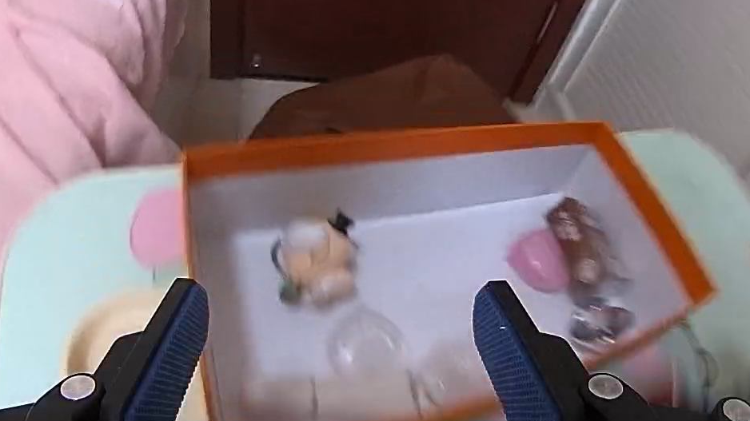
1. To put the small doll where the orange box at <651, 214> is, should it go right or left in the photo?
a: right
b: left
a
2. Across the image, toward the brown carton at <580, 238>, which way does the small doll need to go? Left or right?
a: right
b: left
a
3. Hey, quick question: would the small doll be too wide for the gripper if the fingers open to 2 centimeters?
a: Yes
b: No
a
